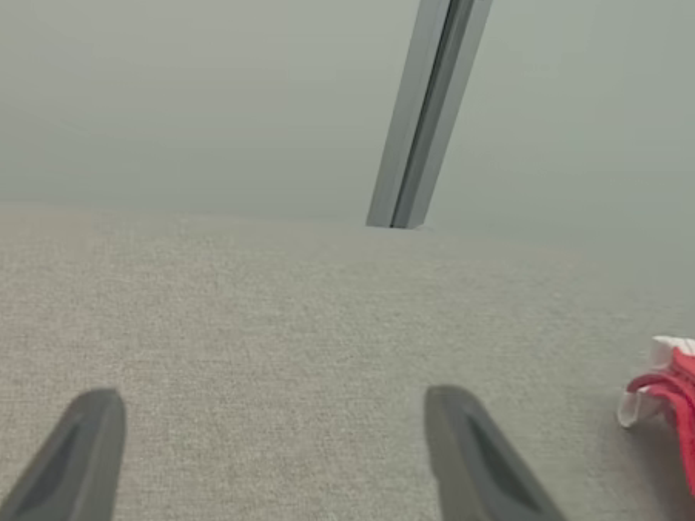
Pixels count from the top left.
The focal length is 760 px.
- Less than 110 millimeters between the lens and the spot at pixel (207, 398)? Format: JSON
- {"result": false}
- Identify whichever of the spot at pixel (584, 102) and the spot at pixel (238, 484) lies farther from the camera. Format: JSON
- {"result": "spot at pixel (584, 102)"}
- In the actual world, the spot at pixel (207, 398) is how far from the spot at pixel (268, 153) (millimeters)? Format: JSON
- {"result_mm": 489}
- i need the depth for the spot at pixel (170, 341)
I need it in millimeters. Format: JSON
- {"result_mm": 297}
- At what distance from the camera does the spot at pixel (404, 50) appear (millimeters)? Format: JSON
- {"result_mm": 722}
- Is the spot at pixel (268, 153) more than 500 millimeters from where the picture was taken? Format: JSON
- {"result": true}
